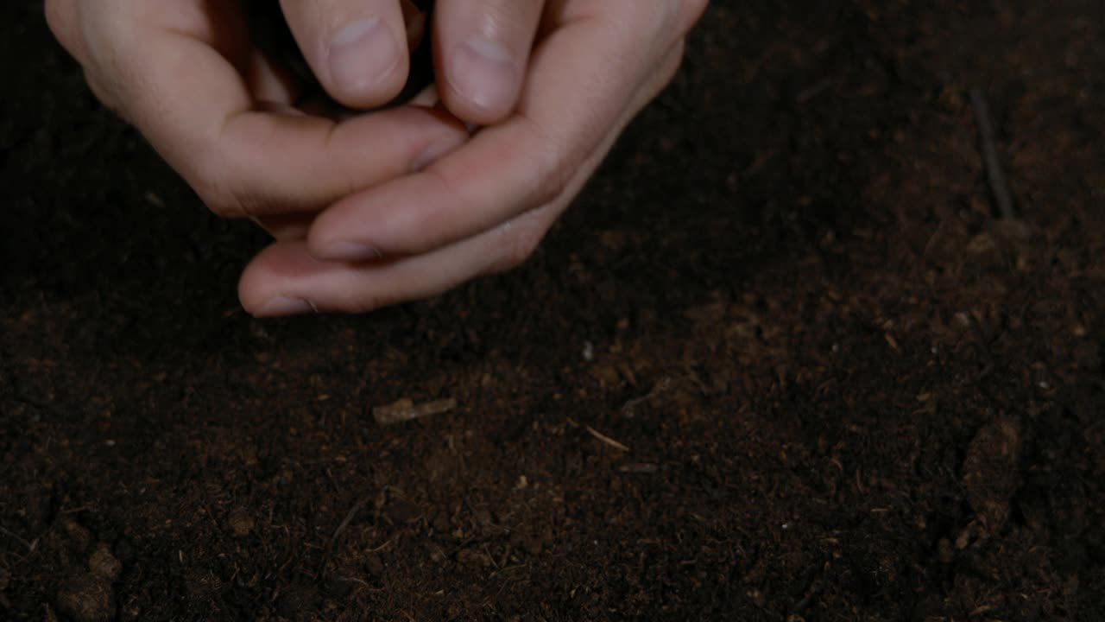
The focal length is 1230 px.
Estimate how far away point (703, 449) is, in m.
0.305
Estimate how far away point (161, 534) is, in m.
0.288
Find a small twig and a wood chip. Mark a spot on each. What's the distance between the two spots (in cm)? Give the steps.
Small twig: pixel (991, 155), depth ≈ 36.1 cm
Wood chip: pixel (410, 410), depth ≈ 31.2 cm
Gap across the image ≈ 18.0 cm
Depth gap = 36.1 - 31.2 = 4.9 cm
Straight-line distance = √(gap across the image² + depth gap²) = √(18.0² + 4.9²) = 18.7 cm
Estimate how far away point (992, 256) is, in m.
0.337
